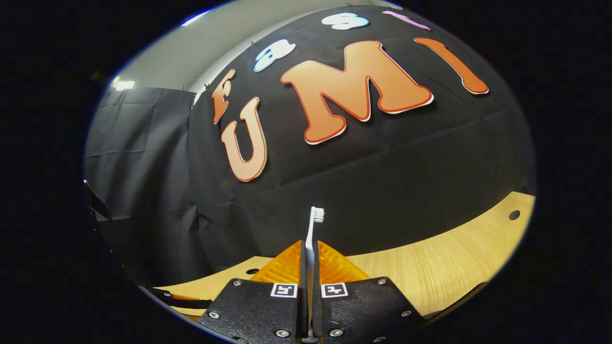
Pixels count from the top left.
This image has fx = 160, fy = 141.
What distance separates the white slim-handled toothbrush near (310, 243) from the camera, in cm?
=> 13.4 cm.
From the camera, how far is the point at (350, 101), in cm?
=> 31.9 cm.
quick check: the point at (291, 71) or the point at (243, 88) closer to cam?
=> The point at (291, 71).
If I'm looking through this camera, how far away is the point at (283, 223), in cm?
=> 48.2 cm.
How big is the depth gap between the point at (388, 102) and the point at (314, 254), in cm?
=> 16.1 cm.
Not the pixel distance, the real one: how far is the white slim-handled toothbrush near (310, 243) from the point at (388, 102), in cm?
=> 34.9 cm.
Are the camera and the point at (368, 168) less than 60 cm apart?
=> Yes.
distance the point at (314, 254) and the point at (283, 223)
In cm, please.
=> 39.2 cm.
